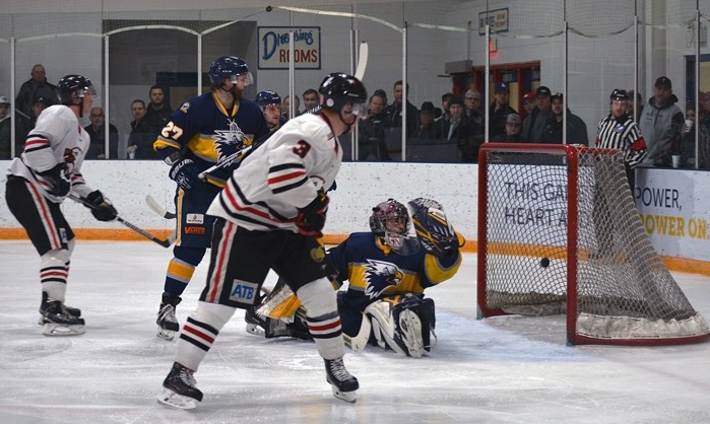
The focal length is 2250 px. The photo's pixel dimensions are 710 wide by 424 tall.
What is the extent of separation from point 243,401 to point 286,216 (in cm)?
71

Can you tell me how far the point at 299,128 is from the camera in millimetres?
6914

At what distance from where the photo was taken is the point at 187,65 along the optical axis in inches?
756

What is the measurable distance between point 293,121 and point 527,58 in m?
10.6

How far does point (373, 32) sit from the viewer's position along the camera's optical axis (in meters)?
18.5

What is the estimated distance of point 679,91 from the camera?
16.3 metres

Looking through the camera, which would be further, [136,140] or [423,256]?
[136,140]

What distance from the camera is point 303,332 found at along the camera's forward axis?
9601mm

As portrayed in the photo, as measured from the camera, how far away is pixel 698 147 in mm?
15558

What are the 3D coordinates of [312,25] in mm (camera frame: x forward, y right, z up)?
(18985, -360, 1572)

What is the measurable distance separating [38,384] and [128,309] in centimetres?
364

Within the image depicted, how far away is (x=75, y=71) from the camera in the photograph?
19404mm

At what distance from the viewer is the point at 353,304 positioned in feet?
30.2

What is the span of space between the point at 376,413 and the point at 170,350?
7.83 ft

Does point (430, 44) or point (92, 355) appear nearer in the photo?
point (92, 355)

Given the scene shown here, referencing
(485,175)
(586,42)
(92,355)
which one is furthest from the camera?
(586,42)

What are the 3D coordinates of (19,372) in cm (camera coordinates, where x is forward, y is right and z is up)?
(833, -124, -60)

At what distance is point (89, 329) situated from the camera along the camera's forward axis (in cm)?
1035

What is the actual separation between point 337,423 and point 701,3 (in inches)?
384

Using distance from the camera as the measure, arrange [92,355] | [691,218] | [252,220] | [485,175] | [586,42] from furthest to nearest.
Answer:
[586,42] → [691,218] → [485,175] → [92,355] → [252,220]

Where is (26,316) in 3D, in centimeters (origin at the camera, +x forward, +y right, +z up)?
(1096, -160, -51)

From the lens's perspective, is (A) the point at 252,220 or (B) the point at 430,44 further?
(B) the point at 430,44

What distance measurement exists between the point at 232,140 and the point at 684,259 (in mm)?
5791
